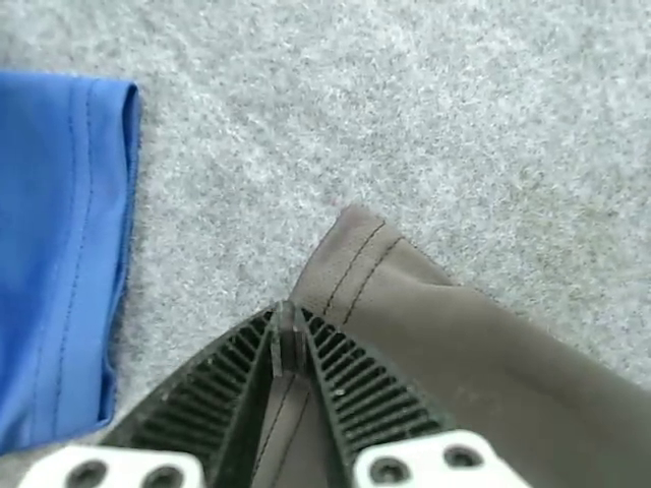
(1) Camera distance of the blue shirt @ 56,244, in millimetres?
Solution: The blue shirt @ 56,244 sits about 133 millimetres away.
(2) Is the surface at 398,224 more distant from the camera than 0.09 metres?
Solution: Yes.
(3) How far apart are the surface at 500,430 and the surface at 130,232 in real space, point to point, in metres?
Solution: I get 0.127 metres.
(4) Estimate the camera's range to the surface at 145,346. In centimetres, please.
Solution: About 14.1 centimetres.
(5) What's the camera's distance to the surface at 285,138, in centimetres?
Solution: About 14.6 centimetres from the camera.
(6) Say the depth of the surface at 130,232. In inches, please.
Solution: Estimated at 5.5 inches.
